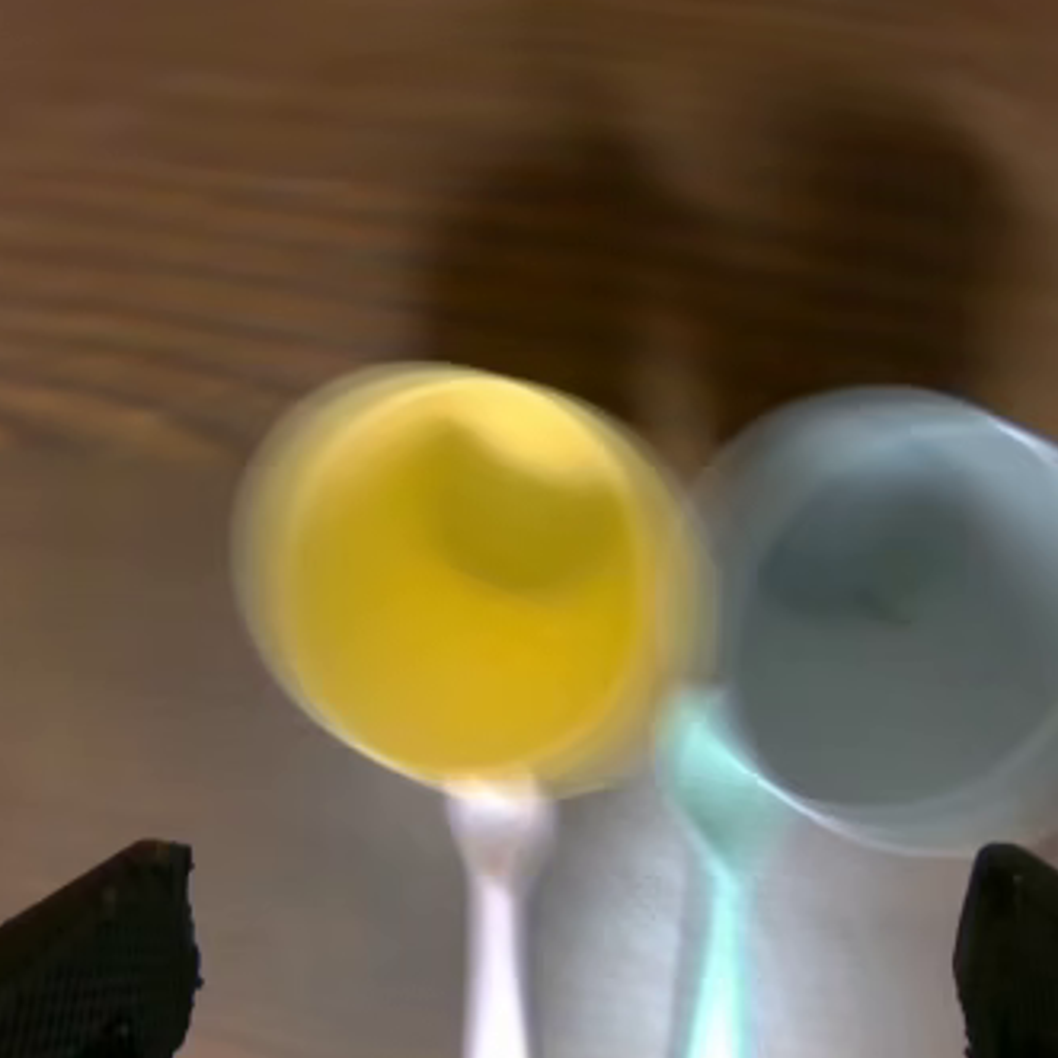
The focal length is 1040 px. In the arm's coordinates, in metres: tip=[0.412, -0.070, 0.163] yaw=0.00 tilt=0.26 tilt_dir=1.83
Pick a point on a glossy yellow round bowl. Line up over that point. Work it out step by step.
Glossy yellow round bowl: pixel (529, 660)
Spot straight below the gripper: (602, 532)
Error right in the image ≈ -0.014 m
Error up in the image ≈ -0.018 m
Image right, in the arm's axes = (cos(yaw), sin(yaw)) = (cos(0.00), sin(0.00)) = (1.000, 0.000)
Image up, in the arm's axes = (-sin(yaw), cos(yaw)) = (0.000, 1.000)
Move = error right × image right + error up × image up = -0.014 × (1.000, 0.000) + (-0.018) × (0.000, 1.000) = (-0.014, -0.018) m
New position = tip + move = (0.412, -0.070) + (-0.014, -0.018) = (0.398, -0.088) m
Length of the move = √((-0.014)² + (-0.018)²) = 0.023 m
Lined up before the move (within 0.02 m)? 0.023 ≥ 0.02, so no
